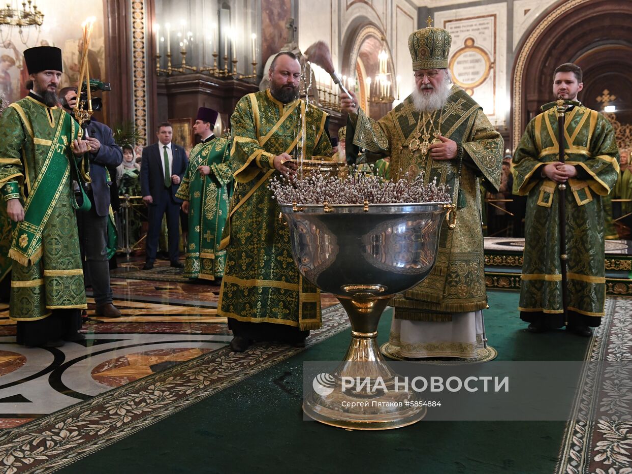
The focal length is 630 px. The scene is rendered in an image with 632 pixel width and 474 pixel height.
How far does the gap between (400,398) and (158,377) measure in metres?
1.22

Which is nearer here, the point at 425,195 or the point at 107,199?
the point at 425,195

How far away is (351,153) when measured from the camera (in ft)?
11.2

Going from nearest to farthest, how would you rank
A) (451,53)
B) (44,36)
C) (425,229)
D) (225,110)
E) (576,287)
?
(425,229) < (576,287) < (44,36) < (225,110) < (451,53)

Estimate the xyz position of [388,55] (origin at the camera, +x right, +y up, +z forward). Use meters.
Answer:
(1.91, 4.79, 16.71)

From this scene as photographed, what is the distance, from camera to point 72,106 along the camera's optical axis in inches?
162

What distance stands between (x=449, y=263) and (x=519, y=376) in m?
0.66

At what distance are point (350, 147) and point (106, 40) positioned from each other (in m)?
7.07

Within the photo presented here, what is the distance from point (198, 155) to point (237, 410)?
446cm

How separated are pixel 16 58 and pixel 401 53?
1227 cm

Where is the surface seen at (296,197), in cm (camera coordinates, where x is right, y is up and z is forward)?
(-8, 16, 252)

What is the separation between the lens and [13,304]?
3691mm

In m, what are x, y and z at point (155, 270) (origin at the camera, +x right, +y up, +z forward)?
(-1.91, -0.40, 7.50)

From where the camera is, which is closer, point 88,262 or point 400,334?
point 400,334

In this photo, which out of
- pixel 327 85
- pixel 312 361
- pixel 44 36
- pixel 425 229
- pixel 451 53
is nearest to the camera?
pixel 425 229

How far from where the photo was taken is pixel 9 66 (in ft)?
26.1

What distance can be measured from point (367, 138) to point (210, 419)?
1648 mm

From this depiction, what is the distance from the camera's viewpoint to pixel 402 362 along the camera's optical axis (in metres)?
3.33

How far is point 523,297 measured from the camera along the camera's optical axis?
4306mm

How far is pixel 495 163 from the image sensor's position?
331 centimetres

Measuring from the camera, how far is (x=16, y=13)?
26.3 ft

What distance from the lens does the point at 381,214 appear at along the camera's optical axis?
92.0 inches

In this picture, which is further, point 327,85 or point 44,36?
point 327,85
